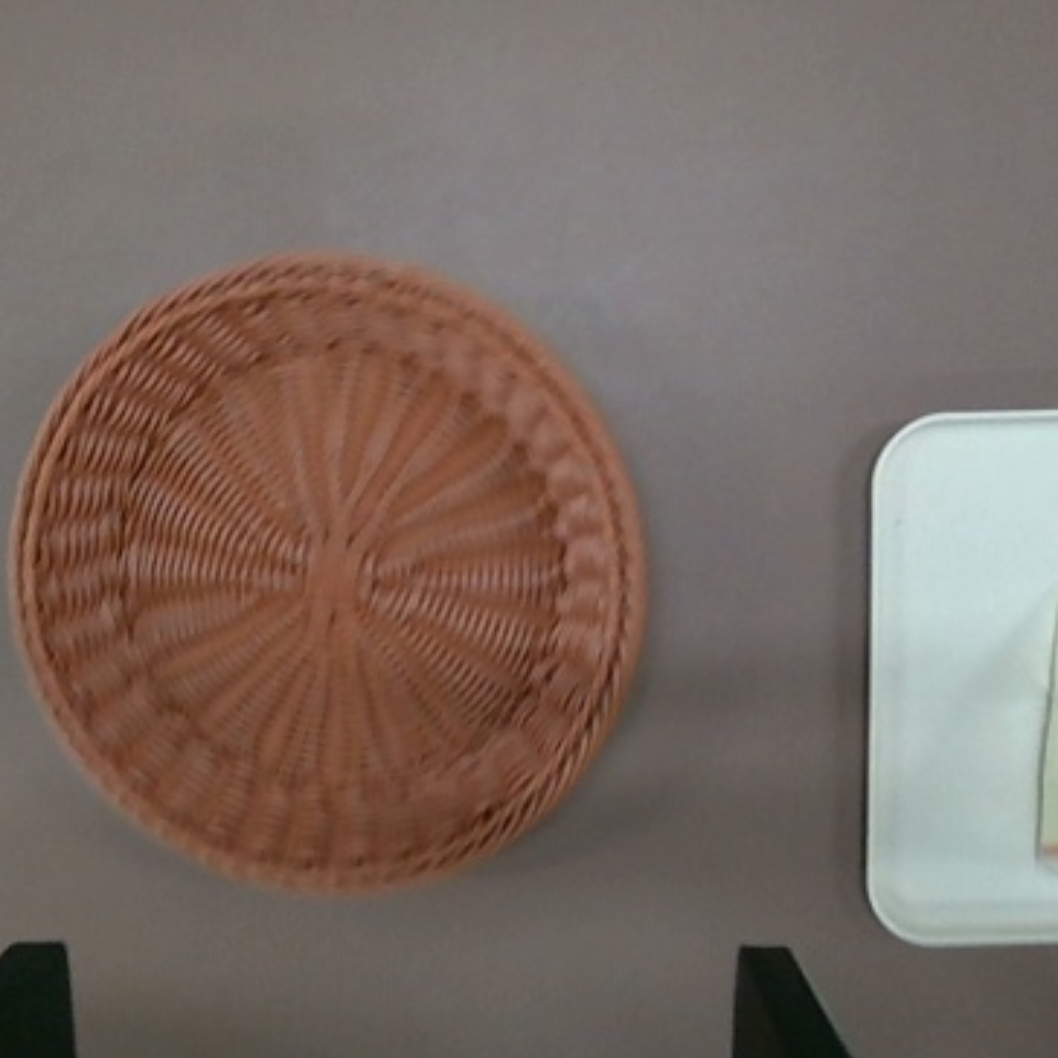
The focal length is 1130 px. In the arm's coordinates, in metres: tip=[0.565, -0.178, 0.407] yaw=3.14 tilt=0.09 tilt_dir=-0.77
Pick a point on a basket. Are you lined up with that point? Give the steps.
Basket: at (326, 568)
Where the gripper would land: (517, 625)
Offset right in the picture ≈ -0.092 m
Offset up in the picture ≈ 0.029 m
Picture right, in the arm's axes = (cos(yaw), sin(yaw)) = (cos(3.14), sin(3.14)) = (-1.000, 0.002)
Picture up, in the arm's axes = (-sin(yaw), cos(yaw)) = (-0.002, -1.000)
Move = offset right × picture right + offset up × picture up = -0.092 × (-1.000, 0.002) + 0.029 × (-0.002, -1.000) = (0.092, -0.029) m
New position = tip + move = (0.565, -0.178) + (0.092, -0.029) = (0.657, -0.207) m
Length of the move = √(0.092² + (-0.029)²) = 0.096 m
Lined up (within 0.02 m)? 0.096 ≥ 0.02, so no
